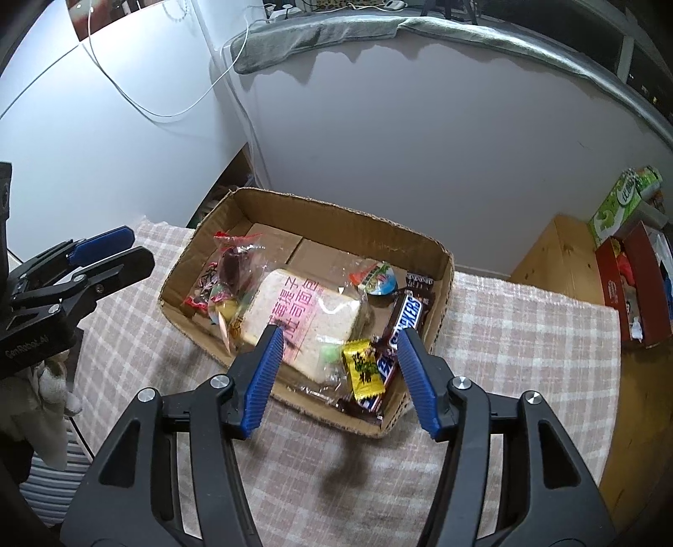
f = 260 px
Prompt: What is the depth value of the checked cloth at (526, 337)? I need it in millimeters. Reply in plain English.
Response: Around 214 millimetres.

Prompt: So how far is point (498, 192) from the checked cloth at (526, 337)? I need it in millimeters. Reply in plain English.
Response: About 533 millimetres, straight-line.

Prompt: Tell me the distance from the camera to point (137, 366). I need it in millimeters. Reply in plain English.
Response: Roughly 252 millimetres from the viewpoint.

Prompt: What distance separates point (498, 192) from the camera? I need it in millimeters. Reply in plain English.
Response: Roughly 598 millimetres from the viewpoint.

